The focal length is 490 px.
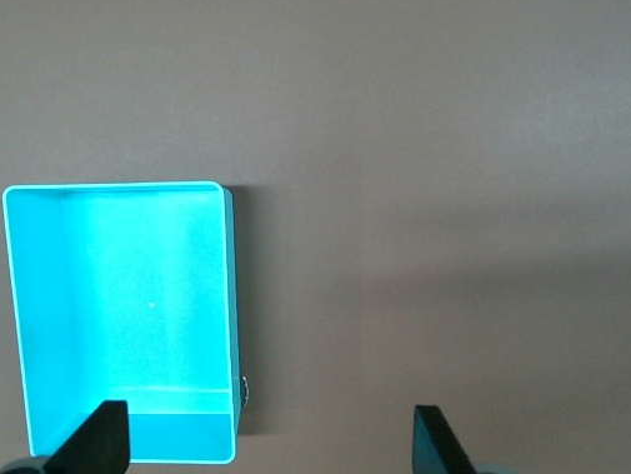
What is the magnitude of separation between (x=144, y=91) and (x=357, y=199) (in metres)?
0.296

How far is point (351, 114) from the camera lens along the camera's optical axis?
0.598 meters

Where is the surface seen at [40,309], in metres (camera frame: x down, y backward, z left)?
(0.085, -0.553, 0.322)

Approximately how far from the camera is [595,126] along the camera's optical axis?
0.600 meters

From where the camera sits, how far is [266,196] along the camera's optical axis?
1.999 ft

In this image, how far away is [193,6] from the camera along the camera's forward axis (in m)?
0.583

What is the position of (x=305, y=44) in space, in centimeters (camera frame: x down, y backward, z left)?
(-23.2, -58.8, 1.2)

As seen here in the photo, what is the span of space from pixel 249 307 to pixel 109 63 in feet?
1.146

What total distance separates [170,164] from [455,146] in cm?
35.4

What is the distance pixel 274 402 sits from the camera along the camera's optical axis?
0.640 metres

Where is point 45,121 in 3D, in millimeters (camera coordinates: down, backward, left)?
(-144, -599, 339)

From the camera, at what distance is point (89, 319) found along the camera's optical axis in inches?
24.66

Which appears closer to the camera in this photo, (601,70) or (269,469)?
(601,70)

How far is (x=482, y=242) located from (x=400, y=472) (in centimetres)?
32.9

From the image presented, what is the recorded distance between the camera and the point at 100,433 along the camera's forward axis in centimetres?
12.7

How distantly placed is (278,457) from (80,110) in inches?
20.45

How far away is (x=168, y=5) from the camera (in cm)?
58.3

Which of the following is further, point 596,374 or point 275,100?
point 596,374

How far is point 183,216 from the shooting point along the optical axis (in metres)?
0.612

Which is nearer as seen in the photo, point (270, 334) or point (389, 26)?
point (389, 26)

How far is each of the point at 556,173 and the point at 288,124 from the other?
33.7cm
